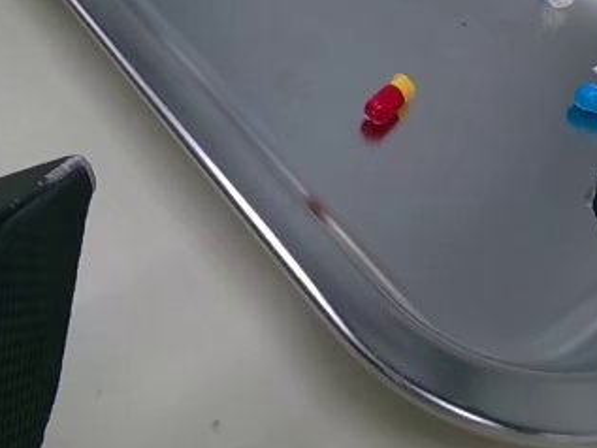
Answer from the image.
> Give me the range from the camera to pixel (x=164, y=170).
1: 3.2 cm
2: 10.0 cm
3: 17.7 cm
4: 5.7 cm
3
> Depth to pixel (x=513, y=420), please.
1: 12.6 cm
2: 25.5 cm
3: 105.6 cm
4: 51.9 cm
1
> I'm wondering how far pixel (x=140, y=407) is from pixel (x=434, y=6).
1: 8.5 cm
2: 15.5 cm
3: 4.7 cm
2
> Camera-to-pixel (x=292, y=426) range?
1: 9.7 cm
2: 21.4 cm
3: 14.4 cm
3
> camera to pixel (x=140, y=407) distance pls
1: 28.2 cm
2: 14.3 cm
2
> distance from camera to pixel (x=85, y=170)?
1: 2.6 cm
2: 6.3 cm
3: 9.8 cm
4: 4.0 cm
3
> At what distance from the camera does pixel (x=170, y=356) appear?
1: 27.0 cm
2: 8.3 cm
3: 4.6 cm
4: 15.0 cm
4
